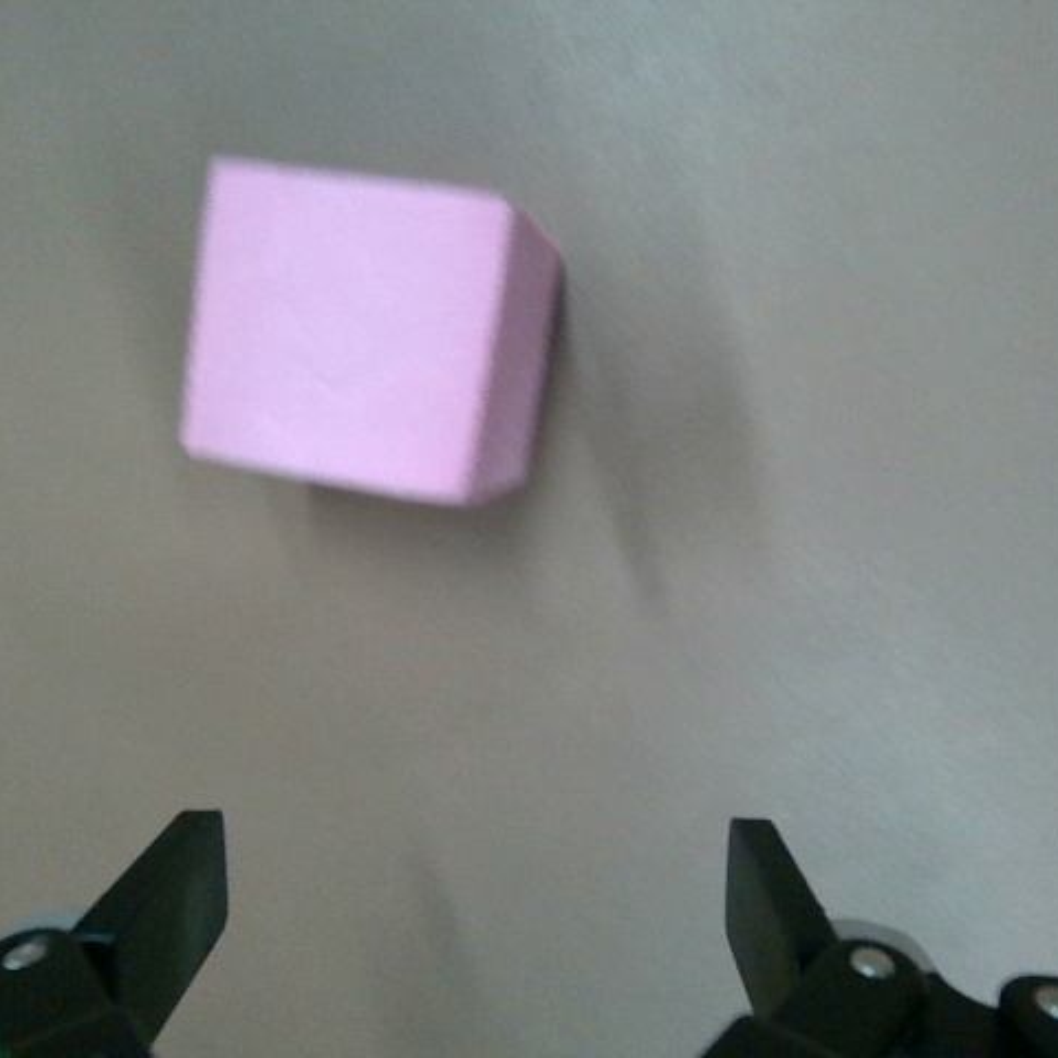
Estimate how far from the lens the pink block is. [inches] Reply in plain English.
Answer: Measured from the camera, the pink block is 6.8 inches away.
the pink block how wide
[inches] Reply in plain English.
Answer: For the pink block, the width is 3.4 inches.
